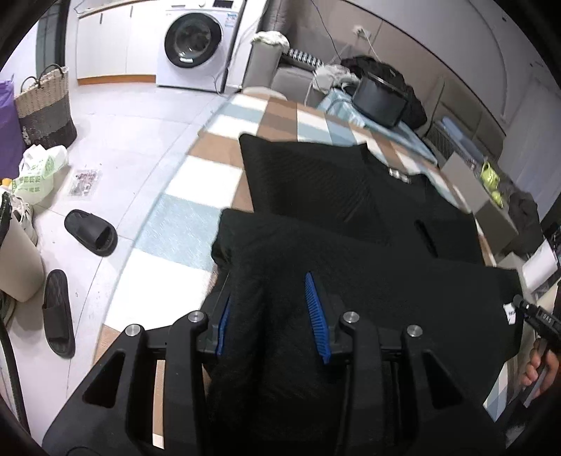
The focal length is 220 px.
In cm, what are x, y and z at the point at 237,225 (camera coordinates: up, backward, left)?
(-0.3, -15.5, 2.5)

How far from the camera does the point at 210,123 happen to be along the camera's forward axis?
33.0 centimetres

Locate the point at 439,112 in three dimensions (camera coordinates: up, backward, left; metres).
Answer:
(1.431, -1.921, -2.205)

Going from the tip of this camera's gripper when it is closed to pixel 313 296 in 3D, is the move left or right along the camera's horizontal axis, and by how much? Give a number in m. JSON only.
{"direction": "right", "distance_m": 0.020}

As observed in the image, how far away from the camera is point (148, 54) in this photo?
132.7cm

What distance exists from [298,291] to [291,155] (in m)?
0.212

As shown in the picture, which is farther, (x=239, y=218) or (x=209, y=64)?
(x=209, y=64)

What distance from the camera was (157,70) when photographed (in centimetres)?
140.0

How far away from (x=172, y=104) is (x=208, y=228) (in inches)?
65.89

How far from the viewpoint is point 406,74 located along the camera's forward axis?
177.9 centimetres

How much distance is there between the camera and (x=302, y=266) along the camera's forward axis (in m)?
0.147

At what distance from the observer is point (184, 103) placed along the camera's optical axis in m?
1.428

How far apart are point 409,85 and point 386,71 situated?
24.2cm

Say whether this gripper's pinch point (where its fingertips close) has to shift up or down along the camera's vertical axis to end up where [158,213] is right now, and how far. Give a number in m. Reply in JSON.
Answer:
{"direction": "up", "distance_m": 0.042}

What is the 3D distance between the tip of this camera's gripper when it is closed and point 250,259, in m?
0.019

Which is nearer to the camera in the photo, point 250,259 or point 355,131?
point 250,259

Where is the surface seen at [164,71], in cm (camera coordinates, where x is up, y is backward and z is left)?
(135.8, -141.8, 96.7)

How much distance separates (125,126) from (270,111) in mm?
1245

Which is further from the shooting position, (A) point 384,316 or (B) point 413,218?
(B) point 413,218

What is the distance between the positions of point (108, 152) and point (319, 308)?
1.311 meters

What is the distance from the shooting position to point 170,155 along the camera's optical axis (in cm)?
102.3

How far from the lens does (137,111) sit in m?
1.225

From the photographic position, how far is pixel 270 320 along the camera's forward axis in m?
0.120

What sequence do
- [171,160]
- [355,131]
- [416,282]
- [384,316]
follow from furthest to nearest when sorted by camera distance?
[171,160] > [355,131] > [416,282] > [384,316]

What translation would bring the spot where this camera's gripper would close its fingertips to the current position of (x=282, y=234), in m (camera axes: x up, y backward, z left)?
(0.025, -0.029, -0.008)

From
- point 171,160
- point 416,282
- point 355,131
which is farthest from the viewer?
point 171,160

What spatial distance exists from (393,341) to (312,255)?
0.094m
